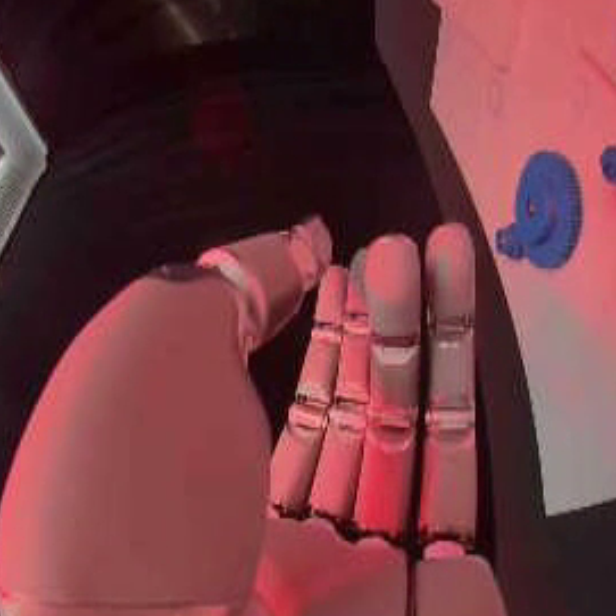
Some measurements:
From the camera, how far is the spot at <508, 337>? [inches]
10.1 in

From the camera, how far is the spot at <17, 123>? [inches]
45.1 in

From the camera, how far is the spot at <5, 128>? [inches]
42.2 in

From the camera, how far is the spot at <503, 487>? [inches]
9.6 in

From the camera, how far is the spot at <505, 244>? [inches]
8.3 in

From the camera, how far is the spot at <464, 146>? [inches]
11.9 in

